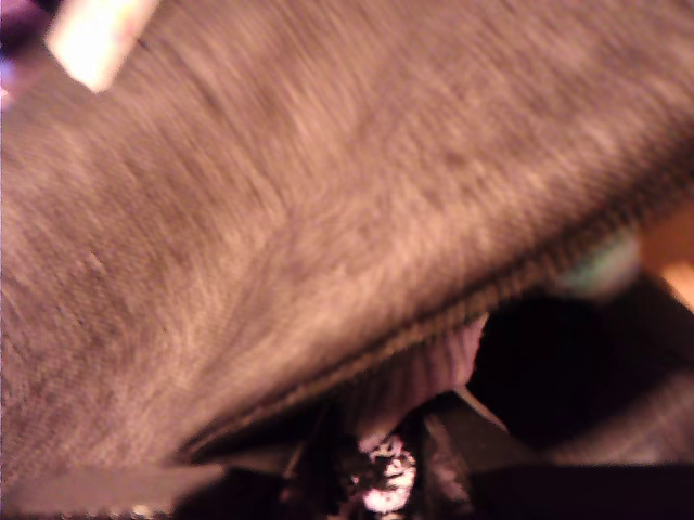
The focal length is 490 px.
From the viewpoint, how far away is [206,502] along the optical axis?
54 mm

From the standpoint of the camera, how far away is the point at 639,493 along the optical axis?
0.173 feet

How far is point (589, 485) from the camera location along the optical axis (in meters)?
0.054

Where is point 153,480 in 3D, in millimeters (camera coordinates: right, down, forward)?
(-23, 25, 57)

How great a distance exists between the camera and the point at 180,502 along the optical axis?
0.174ft

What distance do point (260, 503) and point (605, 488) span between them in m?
0.044

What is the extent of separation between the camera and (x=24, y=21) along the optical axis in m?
0.395

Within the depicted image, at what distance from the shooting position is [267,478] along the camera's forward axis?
7.2 centimetres

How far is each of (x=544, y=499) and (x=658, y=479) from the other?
1.4 cm

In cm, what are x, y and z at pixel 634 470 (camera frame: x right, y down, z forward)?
(3.2, 2.3, 5.6)

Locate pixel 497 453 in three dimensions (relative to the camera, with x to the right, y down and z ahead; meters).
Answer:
(0.023, 0.031, 0.081)

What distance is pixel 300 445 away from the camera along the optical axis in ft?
0.291

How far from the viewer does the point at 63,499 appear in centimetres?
5.5

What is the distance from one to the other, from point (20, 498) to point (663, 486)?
2.83 inches

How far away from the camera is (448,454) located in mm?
86
